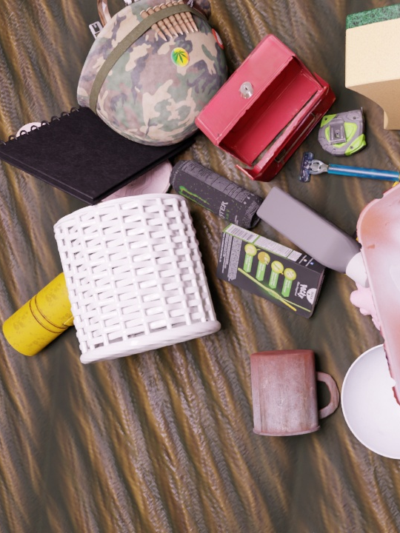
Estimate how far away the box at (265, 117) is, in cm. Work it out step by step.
Edges: (306, 65), (228, 153)
Real span ≈ 15.6 cm
Span in pixels = sqrt((306 - 228)^2 + (153 - 65)^2) = 118 px
Focal length ≈ 680 px
Distance = focal length * real span / span in pixels = 680 * 15.6 / 118 = 89.9 cm
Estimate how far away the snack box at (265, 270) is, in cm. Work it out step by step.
Edges: (219, 249), (320, 292)
Real span ≈ 15.0 cm
Span in pixels = sqrt((320 - 219)^2 + (292 - 249)^2) = 110 px
Distance = focal length * real span / span in pixels = 680 * 15.0 / 110 = 92.7 cm
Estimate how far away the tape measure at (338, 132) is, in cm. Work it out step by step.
Edges: (317, 132), (364, 132)
Real span ≈ 6.3 cm
Span in pixels = 364 - 317 = 47 px
Distance = focal length * real span / span in pixels = 680 * 6.3 / 47 = 91.1 cm
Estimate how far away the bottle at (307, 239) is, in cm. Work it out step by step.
Edges: (259, 206), (367, 282)
Real span ≈ 17.1 cm
Span in pixels = sqrt((367 - 259)^2 + (282 - 206)^2) = 132 px
Distance = focal length * real span / span in pixels = 680 * 17.1 / 132 = 88.1 cm
